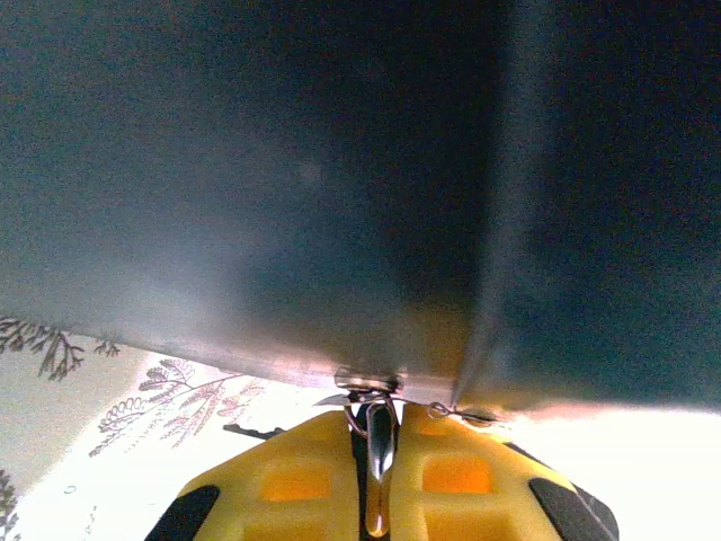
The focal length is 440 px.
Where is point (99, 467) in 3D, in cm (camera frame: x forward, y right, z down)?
(9.3, -5.7, 4.2)

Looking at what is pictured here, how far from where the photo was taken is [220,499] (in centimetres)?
6.0

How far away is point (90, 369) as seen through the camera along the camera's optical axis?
0.086 meters

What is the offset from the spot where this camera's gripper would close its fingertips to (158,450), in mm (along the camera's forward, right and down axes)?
(18, -55, 12)

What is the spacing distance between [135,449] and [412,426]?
0.224 feet

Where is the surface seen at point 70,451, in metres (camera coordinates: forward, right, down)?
(0.085, -0.058, 0.035)

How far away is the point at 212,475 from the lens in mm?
67

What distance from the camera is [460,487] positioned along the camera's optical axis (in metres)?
0.072

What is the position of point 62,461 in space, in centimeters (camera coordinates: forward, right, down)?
(8.4, -5.8, 3.7)

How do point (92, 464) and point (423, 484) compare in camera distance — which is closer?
point (423, 484)

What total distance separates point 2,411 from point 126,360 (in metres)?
0.026

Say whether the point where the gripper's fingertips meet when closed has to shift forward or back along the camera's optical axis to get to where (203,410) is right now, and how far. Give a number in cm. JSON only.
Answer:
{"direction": "forward", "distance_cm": 3.5}

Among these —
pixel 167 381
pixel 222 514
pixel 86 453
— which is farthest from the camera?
pixel 167 381

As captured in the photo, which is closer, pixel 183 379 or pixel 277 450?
pixel 277 450

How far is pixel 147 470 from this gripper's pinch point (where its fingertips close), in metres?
0.060

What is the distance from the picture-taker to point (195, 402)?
0.408 feet

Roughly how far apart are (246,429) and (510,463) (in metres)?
0.116

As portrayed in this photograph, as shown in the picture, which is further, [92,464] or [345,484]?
[92,464]

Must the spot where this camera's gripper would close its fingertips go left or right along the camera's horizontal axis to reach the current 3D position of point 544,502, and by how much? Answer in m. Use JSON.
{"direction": "right", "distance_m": 0.022}

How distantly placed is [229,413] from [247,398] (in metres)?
0.012

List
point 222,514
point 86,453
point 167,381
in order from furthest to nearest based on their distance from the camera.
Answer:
point 167,381 > point 86,453 > point 222,514

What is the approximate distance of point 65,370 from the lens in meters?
0.081

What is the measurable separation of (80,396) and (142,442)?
2.6cm

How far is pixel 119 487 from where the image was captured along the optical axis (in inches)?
3.94

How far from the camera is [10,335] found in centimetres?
7.0

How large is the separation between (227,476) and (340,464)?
0.68 inches

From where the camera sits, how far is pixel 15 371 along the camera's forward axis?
0.235 feet
